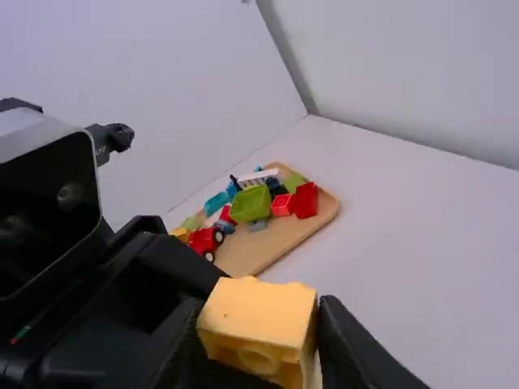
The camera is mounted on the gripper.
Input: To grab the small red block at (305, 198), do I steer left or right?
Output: right
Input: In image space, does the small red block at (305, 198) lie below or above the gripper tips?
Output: above
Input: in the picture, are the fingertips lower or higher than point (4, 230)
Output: lower
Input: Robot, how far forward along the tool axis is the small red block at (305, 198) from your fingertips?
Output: ~15.3 in
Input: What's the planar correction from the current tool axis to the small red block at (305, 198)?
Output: right 2.7 in; down 5.9 in
